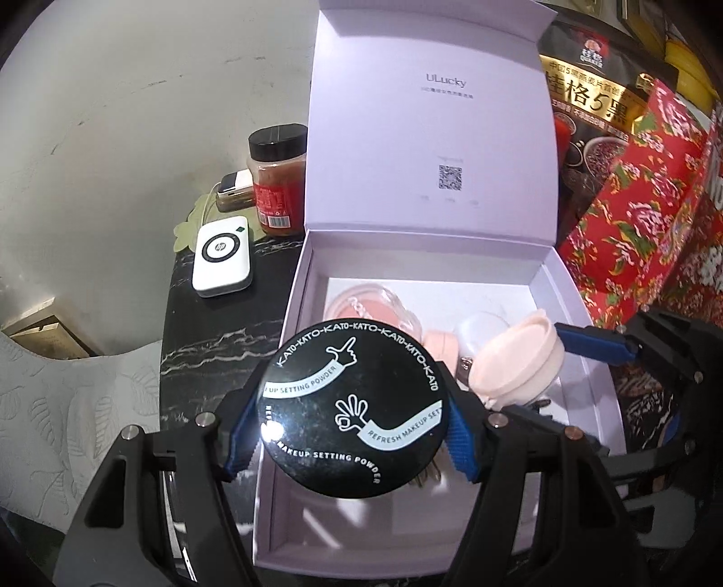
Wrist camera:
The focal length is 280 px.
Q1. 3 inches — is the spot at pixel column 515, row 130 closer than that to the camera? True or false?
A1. False.

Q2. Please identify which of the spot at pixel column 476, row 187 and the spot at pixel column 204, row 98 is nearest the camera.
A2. The spot at pixel column 476, row 187.

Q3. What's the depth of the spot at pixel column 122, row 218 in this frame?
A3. 12.7 inches.

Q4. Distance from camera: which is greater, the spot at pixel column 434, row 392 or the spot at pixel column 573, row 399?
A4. The spot at pixel column 573, row 399.

